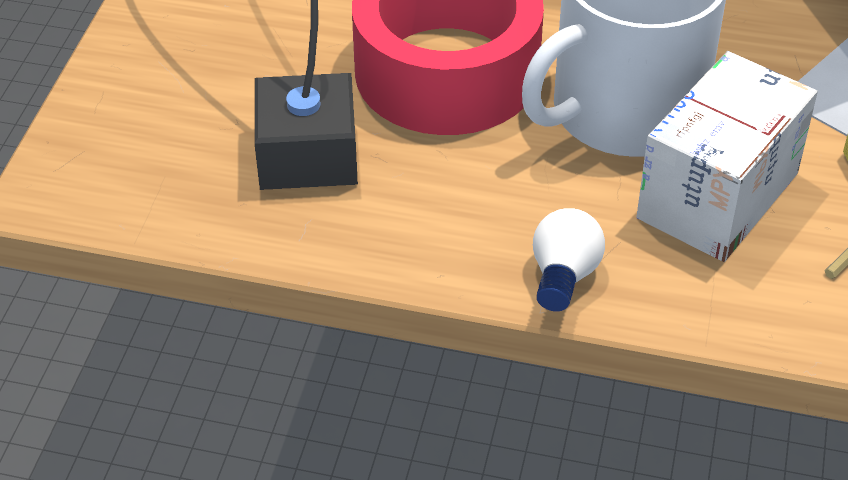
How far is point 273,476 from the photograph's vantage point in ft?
5.596

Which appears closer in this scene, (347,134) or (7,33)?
(347,134)

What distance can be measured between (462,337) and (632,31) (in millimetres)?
176

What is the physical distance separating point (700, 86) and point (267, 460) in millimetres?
1019

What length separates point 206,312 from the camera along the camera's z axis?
186.2 cm

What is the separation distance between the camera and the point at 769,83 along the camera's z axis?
80.5cm

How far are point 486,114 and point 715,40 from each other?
0.424 ft

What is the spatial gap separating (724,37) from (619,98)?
0.420 feet

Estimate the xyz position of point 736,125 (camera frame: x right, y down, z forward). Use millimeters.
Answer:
(155, -57, 784)

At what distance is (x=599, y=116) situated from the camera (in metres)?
0.842

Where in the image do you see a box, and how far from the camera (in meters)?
(724,154), 0.770 meters

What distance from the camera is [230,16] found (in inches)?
36.90

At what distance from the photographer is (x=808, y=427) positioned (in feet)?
5.728

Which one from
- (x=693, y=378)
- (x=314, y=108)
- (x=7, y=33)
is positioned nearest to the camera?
(x=693, y=378)

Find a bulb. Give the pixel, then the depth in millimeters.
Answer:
(565, 254), 769 millimeters

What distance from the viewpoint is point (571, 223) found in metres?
0.774

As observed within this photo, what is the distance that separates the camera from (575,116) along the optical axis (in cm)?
85.6

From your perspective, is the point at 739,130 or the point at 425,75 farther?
the point at 425,75

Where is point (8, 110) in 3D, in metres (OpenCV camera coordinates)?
(-0.553, -0.172, 2.099)
